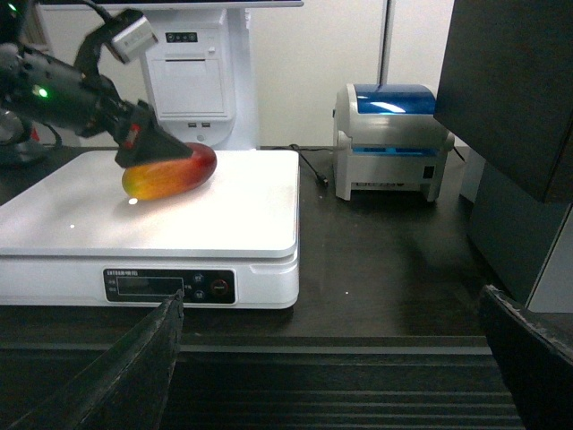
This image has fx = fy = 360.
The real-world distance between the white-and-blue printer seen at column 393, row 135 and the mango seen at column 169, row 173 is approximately 339 mm.
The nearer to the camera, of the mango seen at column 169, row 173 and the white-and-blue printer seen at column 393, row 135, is the mango.
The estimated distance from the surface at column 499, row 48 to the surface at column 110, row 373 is 389 mm.
